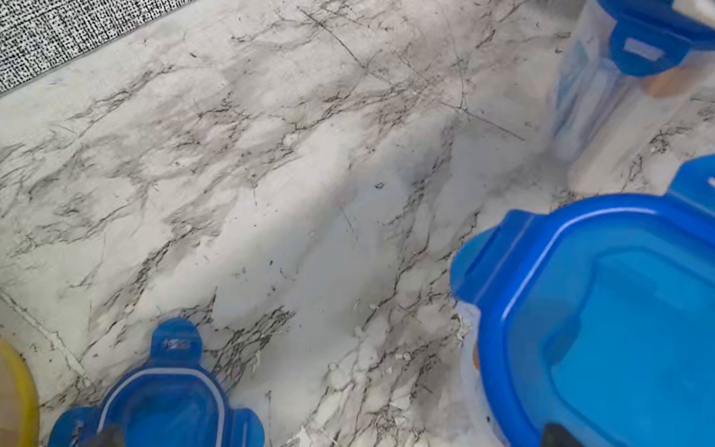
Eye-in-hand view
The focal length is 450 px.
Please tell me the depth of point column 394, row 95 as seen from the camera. 37.6 centimeters
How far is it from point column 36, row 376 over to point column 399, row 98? 31.8 centimeters
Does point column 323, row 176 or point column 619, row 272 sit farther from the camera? point column 323, row 176
